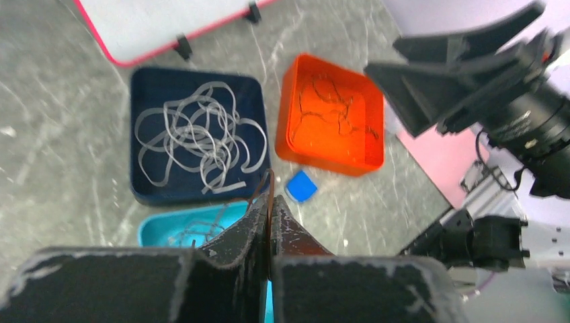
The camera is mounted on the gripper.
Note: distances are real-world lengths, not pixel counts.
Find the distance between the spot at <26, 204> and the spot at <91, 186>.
6.8 cm
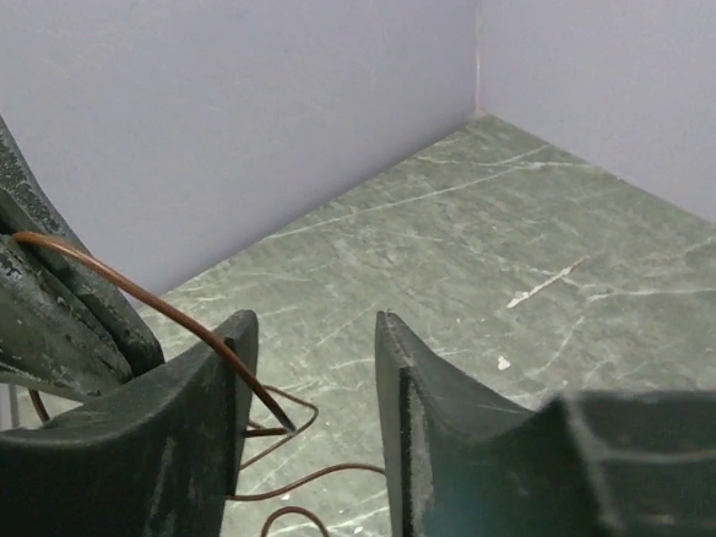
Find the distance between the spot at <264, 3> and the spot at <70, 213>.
30.2 cm
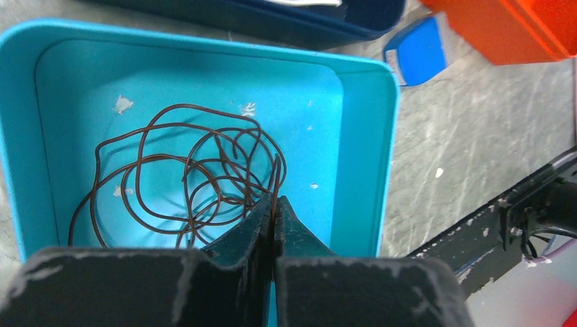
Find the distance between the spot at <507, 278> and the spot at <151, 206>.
48.1 cm
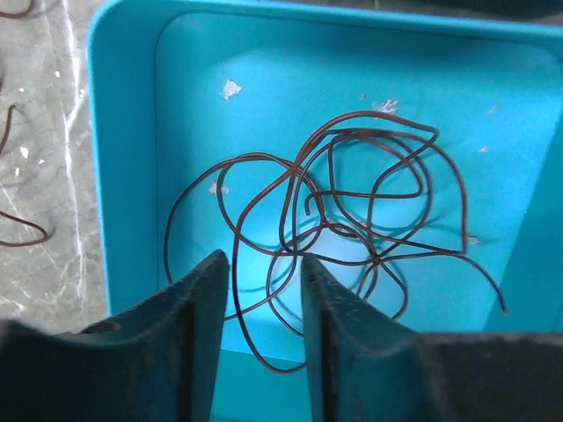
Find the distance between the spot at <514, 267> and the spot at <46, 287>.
26.6 cm
